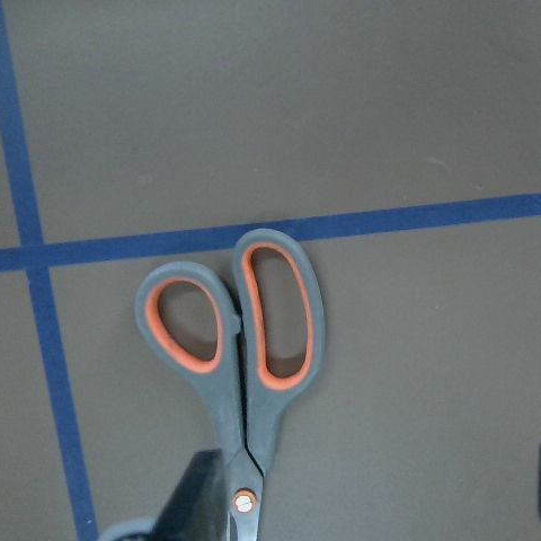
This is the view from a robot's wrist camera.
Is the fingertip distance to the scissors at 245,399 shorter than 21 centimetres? Yes.
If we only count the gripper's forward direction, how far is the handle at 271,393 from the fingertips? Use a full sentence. Looking down the gripper's axis, the fingertips are behind the handle at 271,393 by 6.3 centimetres.
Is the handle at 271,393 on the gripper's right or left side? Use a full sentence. Relative to my fingers, the handle at 271,393 is on my left.
